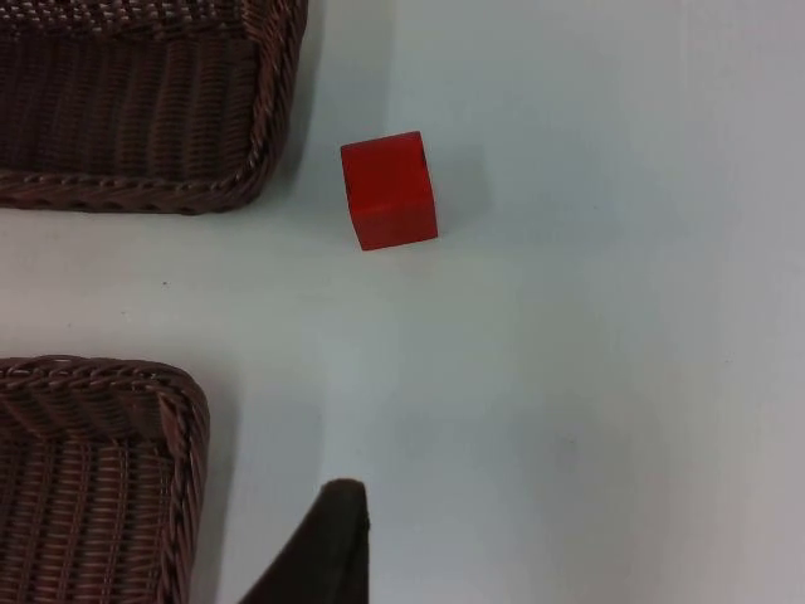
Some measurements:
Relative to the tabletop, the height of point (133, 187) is 0.065m.
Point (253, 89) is 0.016m above the tabletop.
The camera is 0.430m above the tabletop.
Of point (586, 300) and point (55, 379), point (586, 300) is lower.
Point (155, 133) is 0.016m above the tabletop.
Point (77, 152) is 0.017m above the tabletop.
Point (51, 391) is 0.055m above the tabletop.
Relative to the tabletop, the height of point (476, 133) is 0.000m.
